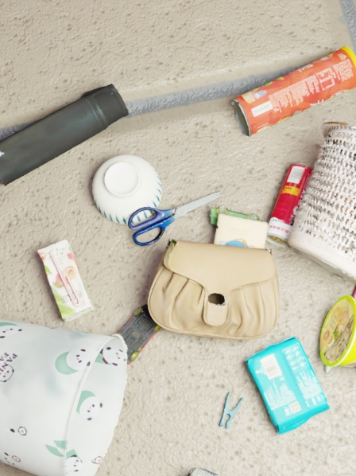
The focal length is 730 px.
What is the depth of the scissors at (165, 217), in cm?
121.2
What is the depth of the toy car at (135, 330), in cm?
116.3
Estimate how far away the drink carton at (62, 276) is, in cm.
117.8
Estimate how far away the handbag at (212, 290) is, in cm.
112.7
